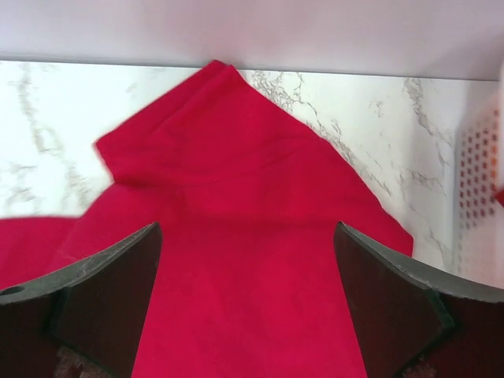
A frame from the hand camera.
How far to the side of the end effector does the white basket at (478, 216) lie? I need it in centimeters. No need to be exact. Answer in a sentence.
Lining my fingers up with the white basket at (478, 216) takes a sideways move of 21 centimeters to the right.
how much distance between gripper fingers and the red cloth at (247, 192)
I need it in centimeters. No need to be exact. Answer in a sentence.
The Euclidean distance from the gripper fingertips to the red cloth at (247, 192) is 17 centimeters.
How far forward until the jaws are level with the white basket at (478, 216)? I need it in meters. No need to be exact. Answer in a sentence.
The along-axis distance from the fingertips to the white basket at (478, 216) works out to 0.08 meters.
